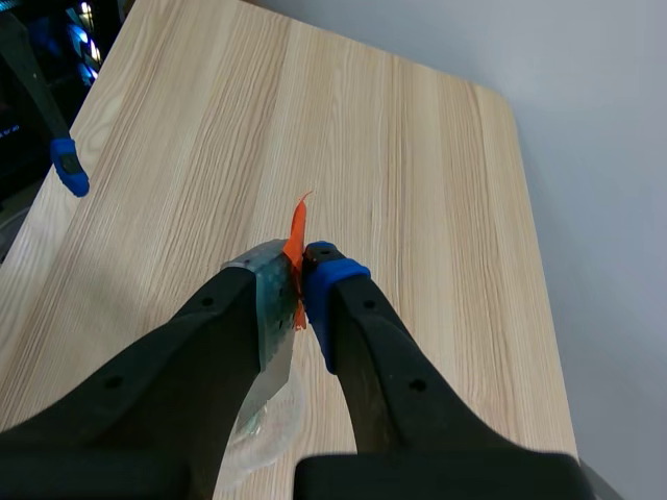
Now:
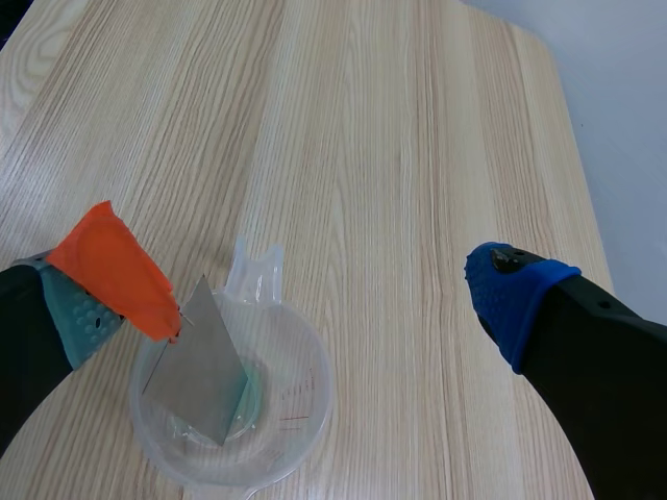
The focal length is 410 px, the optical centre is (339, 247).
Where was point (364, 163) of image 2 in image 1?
[341, 219]
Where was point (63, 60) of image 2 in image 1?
[106, 149]
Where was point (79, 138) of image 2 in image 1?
[120, 211]
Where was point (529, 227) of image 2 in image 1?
[481, 267]
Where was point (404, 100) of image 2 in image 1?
[377, 162]
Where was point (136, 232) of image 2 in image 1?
[164, 285]
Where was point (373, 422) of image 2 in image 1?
[344, 427]
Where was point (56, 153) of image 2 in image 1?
[104, 225]
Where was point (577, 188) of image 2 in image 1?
[526, 230]
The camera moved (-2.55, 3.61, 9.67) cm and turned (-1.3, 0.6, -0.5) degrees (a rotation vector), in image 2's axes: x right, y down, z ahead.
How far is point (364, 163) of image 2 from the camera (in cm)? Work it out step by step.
Same point in image 1: (341, 219)
Lens distortion: small
With the camera's turn undone = (341, 219) rotated by (1.3, -0.6, 0.5) degrees = (337, 210)
Shift in y = 210 - 163 = 47 px
Pixels from centre = 210 - 247 = -37 px
Depth = (focal length × move down - pixels from centre × move ahead) / shift = (410 × 3.61 - (-37) × 9.67) / 47 = (1480.1 - (-357.79)) / 47 = 1837.89 / 47 = 39.1 cm
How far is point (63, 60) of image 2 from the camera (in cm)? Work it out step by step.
Same point in image 1: (106, 149)
Lens distortion: small
With the camera's turn undone = (106, 149) rotated by (1.3, -0.6, 0.5) degrees = (100, 136)
Shift in y = 136 - 60 = 76 px
Pixels from centre = 136 - 247 = -111 px
Depth = (focal length × move down - pixels from centre × move ahead) / shift = (410 × 3.61 - (-111) × 9.67) / 76 = (1480.1 - (-1073.37)) / 76 = 2553.47 / 76 = 33.6 cm
